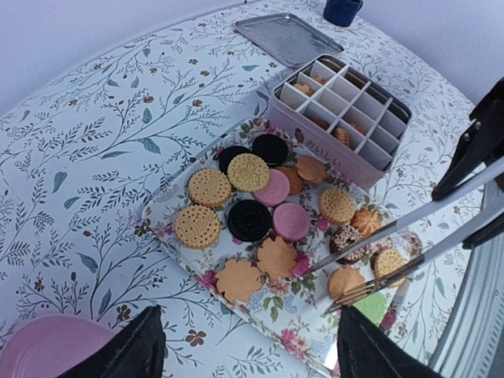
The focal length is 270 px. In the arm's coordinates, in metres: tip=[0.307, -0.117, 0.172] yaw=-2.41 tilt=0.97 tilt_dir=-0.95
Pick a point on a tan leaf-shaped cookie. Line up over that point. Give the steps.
Tan leaf-shaped cookie: pixel (276, 255)
Going straight down, the gripper lands at: (223, 323)
Offset right in the picture ~ 0.050 m
Offset up in the picture ~ 0.068 m
Picture right, in the arm's axes = (cos(yaw), sin(yaw)) = (cos(-2.41), sin(-2.41)) = (-0.744, -0.668)
Picture up, in the arm's axes = (-sin(yaw), cos(yaw)) = (0.668, -0.744)
Move = offset right * picture right + offset up * picture up = 0.050 * (-0.744, -0.668) + 0.068 * (0.668, -0.744) = (0.008, -0.084) m
New position = tip + move = (0.307, -0.117) + (0.008, -0.084) = (0.315, -0.201) m
Distance to move = sqrt(0.008**2 + (-0.084)**2) = 0.084 m
Lined up already (within 0.02 m)? 0.084 >= 0.02, so no
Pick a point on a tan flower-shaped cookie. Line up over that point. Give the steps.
Tan flower-shaped cookie: pixel (239, 283)
Going straight down, the gripper lands at: (223, 323)
Offset right in the picture ~ 0.013 m
Offset up in the picture ~ 0.039 m
Picture right, in the arm's axes = (cos(yaw), sin(yaw)) = (cos(-2.41), sin(-2.41)) = (-0.744, -0.668)
Picture up, in the arm's axes = (-sin(yaw), cos(yaw)) = (0.668, -0.744)
Move = offset right * picture right + offset up * picture up = 0.013 * (-0.744, -0.668) + 0.039 * (0.668, -0.744) = (0.016, -0.038) m
New position = tip + move = (0.307, -0.117) + (0.016, -0.038) = (0.323, -0.155) m
Distance to move = sqrt(0.016**2 + (-0.038)**2) = 0.041 m
Lined up already (within 0.02 m)? 0.041 >= 0.02, so no
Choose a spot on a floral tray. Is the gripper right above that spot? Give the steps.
Floral tray: pixel (286, 311)
Going straight down, the gripper lands at: (223, 323)
Offset right in the picture ~ 0.064 m
Offset up in the picture ~ 0.013 m
Picture right, in the arm's axes = (cos(yaw), sin(yaw)) = (cos(-2.41), sin(-2.41)) = (-0.744, -0.668)
Picture up, in the arm's axes = (-sin(yaw), cos(yaw)) = (0.668, -0.744)
Move = offset right * picture right + offset up * picture up = 0.064 * (-0.744, -0.668) + 0.013 * (0.668, -0.744) = (-0.039, -0.052) m
New position = tip + move = (0.307, -0.117) + (-0.039, -0.052) = (0.268, -0.169) m
Distance to move = sqrt((-0.039)**2 + (-0.052)**2) = 0.065 m
Lined up (within 0.02 m)? 0.065 >= 0.02, so no
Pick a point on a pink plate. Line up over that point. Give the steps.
Pink plate: pixel (53, 342)
Going straight down, the gripper lands at: (223, 323)
Offset right in the picture ~ -0.171 m
Offset up in the picture ~ -0.045 m
Picture right, in the arm's axes = (cos(yaw), sin(yaw)) = (cos(-2.41), sin(-2.41)) = (-0.744, -0.668)
Picture up, in the arm's axes = (-sin(yaw), cos(yaw)) = (0.668, -0.744)
Move = offset right * picture right + offset up * picture up = -0.171 * (-0.744, -0.668) + (-0.045) * (0.668, -0.744) = (0.097, 0.148) m
New position = tip + move = (0.307, -0.117) + (0.097, 0.148) = (0.404, 0.031) m
Distance to move = sqrt(0.097**2 + 0.148**2) = 0.177 m
Lined up already (within 0.02 m)? 0.177 >= 0.02, so no
